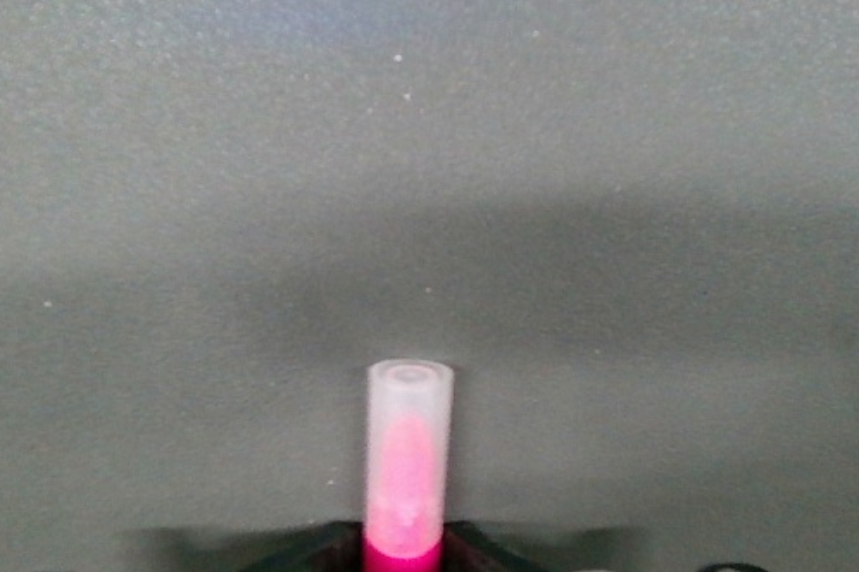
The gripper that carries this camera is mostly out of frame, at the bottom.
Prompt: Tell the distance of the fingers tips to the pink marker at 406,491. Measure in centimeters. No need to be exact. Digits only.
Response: 5

